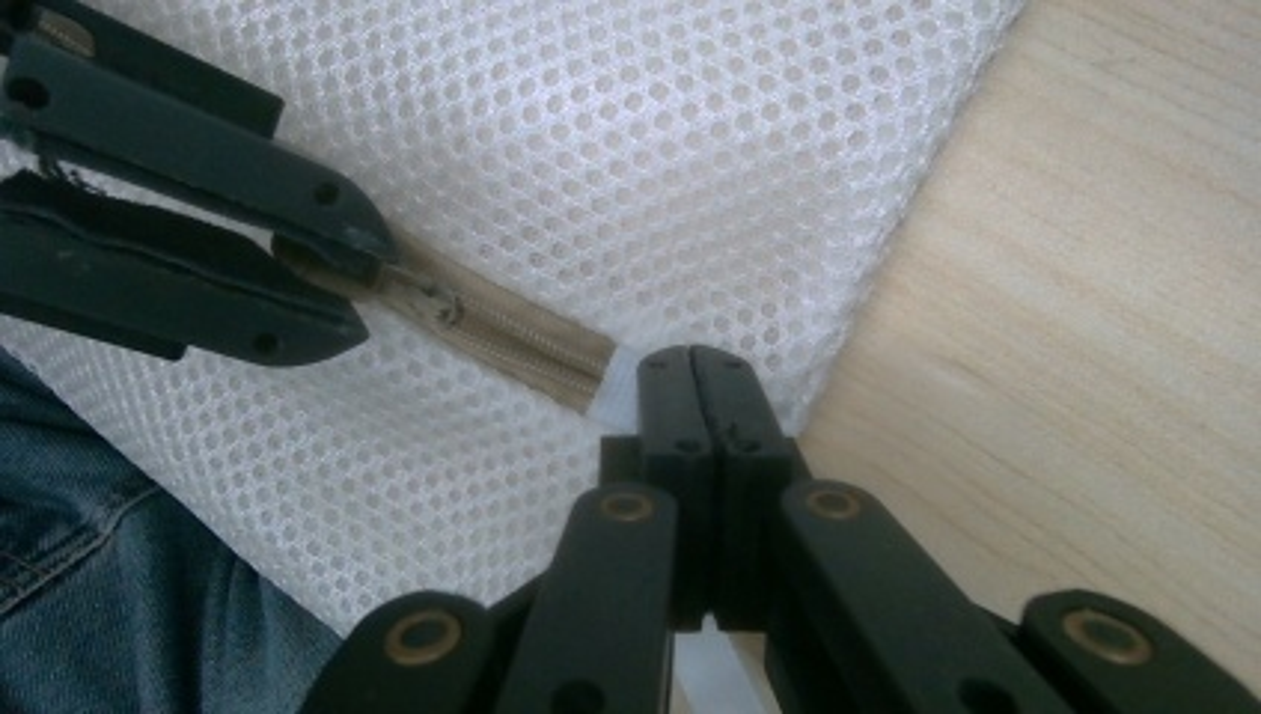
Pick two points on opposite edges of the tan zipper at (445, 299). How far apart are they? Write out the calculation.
Actual size ≈ 1.4 cm
Opposite edges: (430, 332), (462, 266)
Apparent size = sqrt((462 - 430)^2 + (332 - 266)^2) = 73 px
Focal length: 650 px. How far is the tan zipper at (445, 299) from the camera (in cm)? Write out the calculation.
Distance = focal length * actual size / apparent size = 650 * 1.4 / 73 = 12.5 cm
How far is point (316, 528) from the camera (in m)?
0.129
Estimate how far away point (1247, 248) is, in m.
0.093
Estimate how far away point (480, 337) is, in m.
0.119
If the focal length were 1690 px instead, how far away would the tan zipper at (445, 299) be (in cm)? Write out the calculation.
Distance = focal length * actual size / apparent size = 1690 * 1.4 / 73 = 32.4 cm
